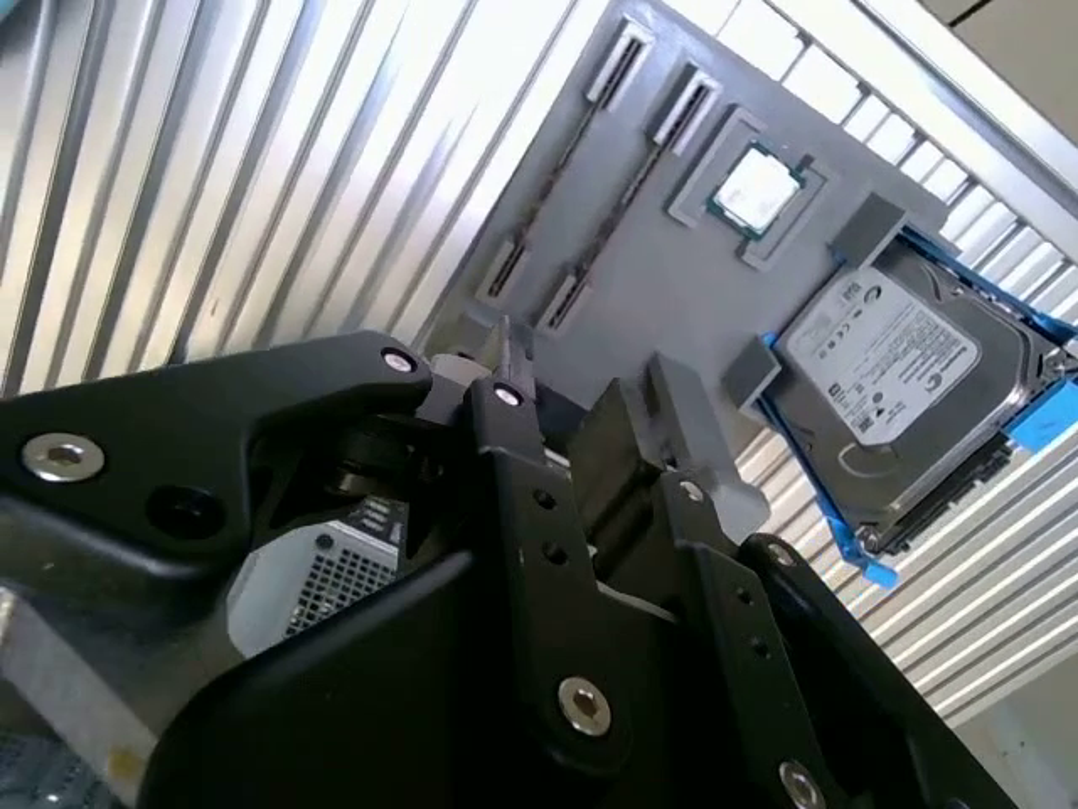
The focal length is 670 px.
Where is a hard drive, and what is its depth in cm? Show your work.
Position in the image: (912, 369)
Opposite edges: (817, 479), (986, 298)
Size in pixels = √((986 − 817)² + (479 − 298)²) = 248 px
Actual size ≈ 10.0 cm
Depth = focal length × actual size / size in pixels = 670 × 10.0 / 248 = 27.0 cm
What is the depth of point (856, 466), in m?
0.28
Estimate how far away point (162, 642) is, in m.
0.06
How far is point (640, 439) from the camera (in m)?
0.13
